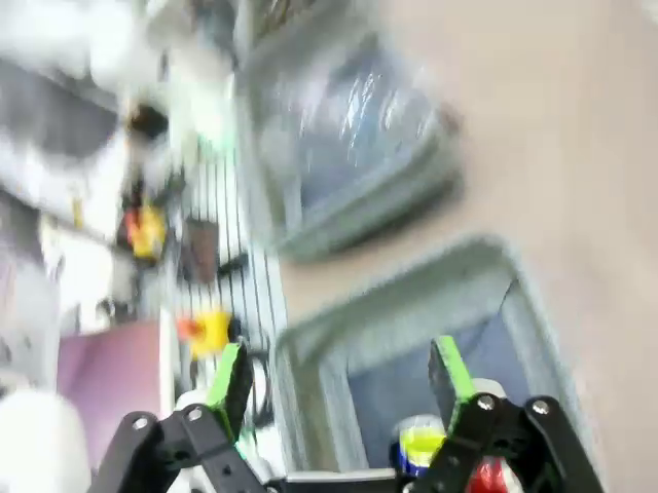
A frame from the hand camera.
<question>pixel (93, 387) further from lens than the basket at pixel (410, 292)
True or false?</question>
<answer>True.</answer>
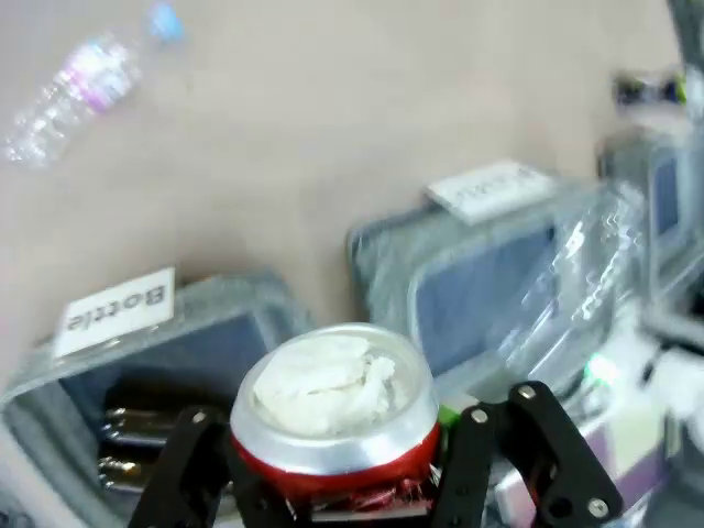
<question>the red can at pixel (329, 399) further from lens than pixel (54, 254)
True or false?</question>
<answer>False.</answer>
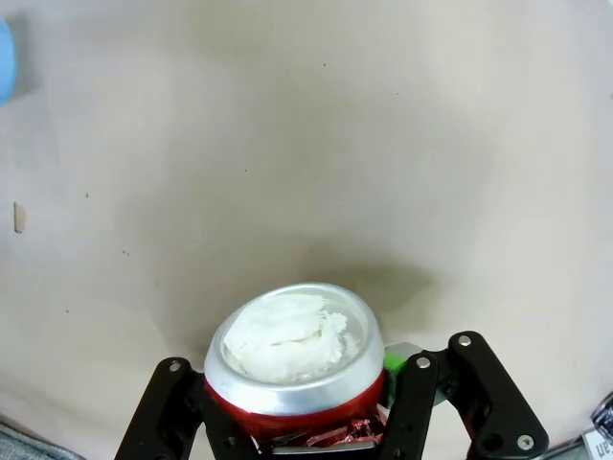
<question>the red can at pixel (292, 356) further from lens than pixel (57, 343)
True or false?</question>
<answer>False.</answer>
